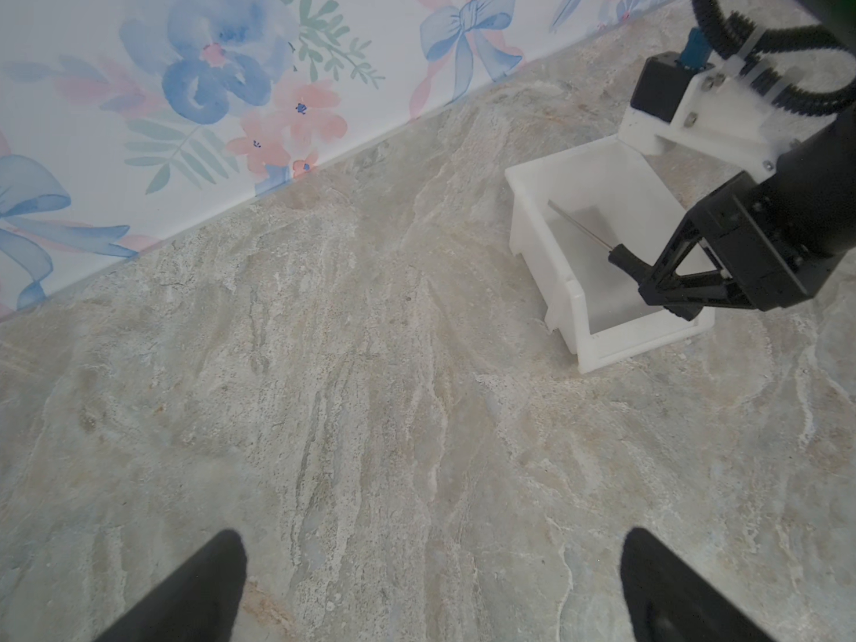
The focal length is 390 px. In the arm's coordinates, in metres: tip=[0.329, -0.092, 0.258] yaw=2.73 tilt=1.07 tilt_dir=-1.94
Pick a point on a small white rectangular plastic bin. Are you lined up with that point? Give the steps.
Small white rectangular plastic bin: at (539, 235)
Where the gripper would land if lowered vertically: (461, 579)
Gap right in the picture ≈ 0.077 m
Gap up in the picture ≈ 0.223 m
Picture right, in the arm's axes = (cos(yaw), sin(yaw)) = (cos(2.73), sin(2.73)) = (-0.916, 0.400)
Picture up, in the arm's axes = (-sin(yaw), cos(yaw)) = (-0.400, -0.916)
Move = gap right × picture right + gap up × picture up = 0.077 × (-0.916, 0.400) + 0.223 × (-0.400, -0.916) = (-0.160, -0.173) m
Goal = tip + move = (0.329, -0.092) + (-0.160, -0.173) = (0.169, -0.265) m
Length of the move = √((-0.160)² + (-0.173)²) = 0.236 m
Lined up (within 0.02 m)? 0.236 ≥ 0.02, so no
